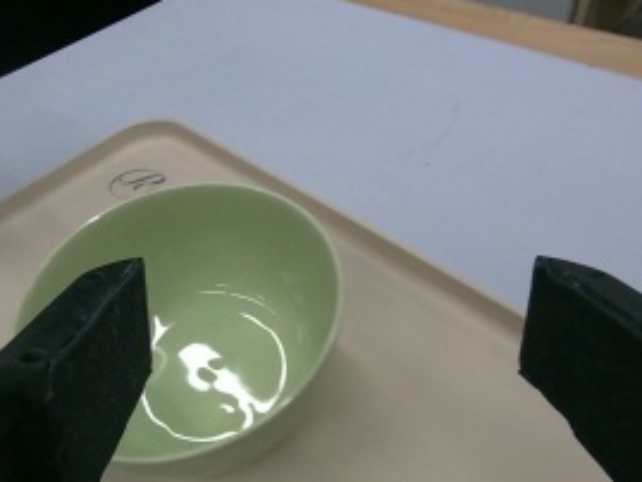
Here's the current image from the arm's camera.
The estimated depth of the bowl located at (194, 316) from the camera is 9.9 inches.
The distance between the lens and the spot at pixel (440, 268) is 9.9 inches.
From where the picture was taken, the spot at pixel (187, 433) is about 8.3 inches away.
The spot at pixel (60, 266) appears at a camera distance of 8.1 inches.
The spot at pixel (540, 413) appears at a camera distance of 8.1 inches.
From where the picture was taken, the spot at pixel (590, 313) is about 3.2 inches away.
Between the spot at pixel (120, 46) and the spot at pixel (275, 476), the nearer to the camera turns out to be the spot at pixel (275, 476).
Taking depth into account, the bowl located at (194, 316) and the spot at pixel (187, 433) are 2.3 inches apart.
